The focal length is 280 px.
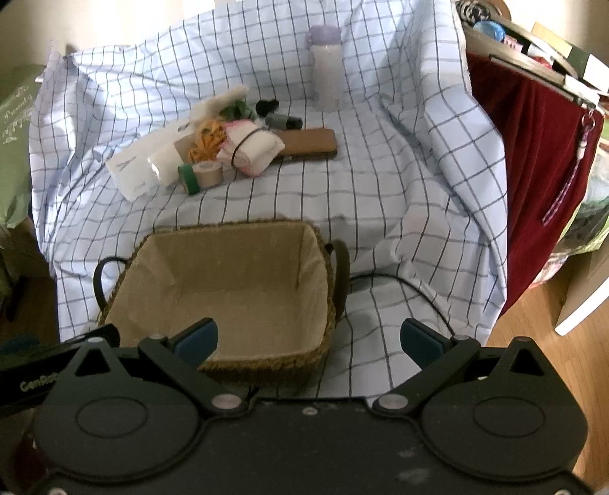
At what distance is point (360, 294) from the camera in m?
0.323

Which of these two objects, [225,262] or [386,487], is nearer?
[386,487]

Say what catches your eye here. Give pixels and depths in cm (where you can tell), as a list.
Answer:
- black cable (409, 283)
- red drape (533, 179): 27.1 cm
- white box (131, 170): 36.3 cm
- brown case (308, 144): 41.5 cm
- folded pink-and-white cloth (251, 150): 35.1 cm
- orange yarn ball (209, 143): 40.9 cm

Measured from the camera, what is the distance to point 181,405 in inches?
1.99

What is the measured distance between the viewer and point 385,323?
27.5 cm

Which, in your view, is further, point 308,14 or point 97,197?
point 308,14

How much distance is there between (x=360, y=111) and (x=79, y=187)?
23.14 inches

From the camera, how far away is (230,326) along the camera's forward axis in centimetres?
33.2

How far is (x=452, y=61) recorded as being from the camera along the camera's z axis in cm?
29.7

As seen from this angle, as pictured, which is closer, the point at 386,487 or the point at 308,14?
the point at 386,487

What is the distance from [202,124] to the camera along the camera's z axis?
40.8 cm

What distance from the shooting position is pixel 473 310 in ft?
1.112

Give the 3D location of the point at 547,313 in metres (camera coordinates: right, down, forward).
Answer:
(0.871, 0.224, 0.769)

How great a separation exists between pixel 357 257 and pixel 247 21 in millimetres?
545

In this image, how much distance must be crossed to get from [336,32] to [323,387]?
1.846ft

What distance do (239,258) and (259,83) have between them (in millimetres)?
431

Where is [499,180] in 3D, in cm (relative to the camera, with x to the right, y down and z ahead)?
(22.3, -8.5, 27.7)

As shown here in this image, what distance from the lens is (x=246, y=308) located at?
0.351 meters
